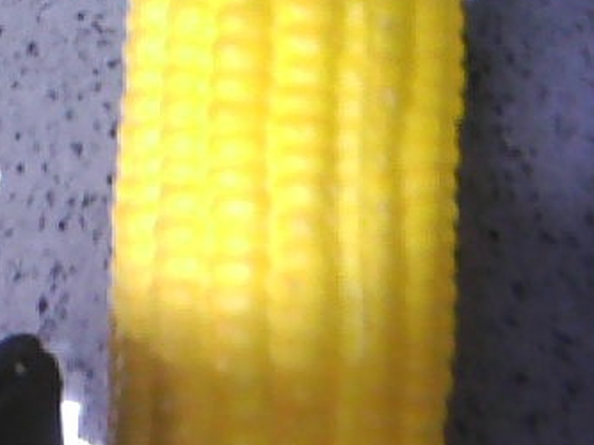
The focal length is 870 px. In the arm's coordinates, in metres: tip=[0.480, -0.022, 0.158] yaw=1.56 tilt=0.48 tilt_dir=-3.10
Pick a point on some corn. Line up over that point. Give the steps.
Corn: pixel (285, 207)
Where the gripper would land: (351, 392)
Error right in the picture ≈ -0.007 m
Error up in the picture ≈ 0.024 m
Picture right, in the arm's axes = (cos(yaw), sin(yaw)) = (cos(1.56), sin(1.56)) = (0.011, 1.000)
Picture up, in the arm's axes = (-sin(yaw), cos(yaw)) = (-1.000, 0.011)
Move = error right * picture right + error up * picture up = -0.007 * (0.011, 1.000) + 0.024 * (-1.000, 0.011) = (-0.024, -0.007) m
Goal = tip + move = (0.480, -0.022) + (-0.024, -0.007) = (0.456, -0.029) m
Distance to move = sqrt((-0.024)^2 + (-0.007)^2) = 0.025 m
Lined up before the move (within 0.02 m)? 0.025 >= 0.02, so no
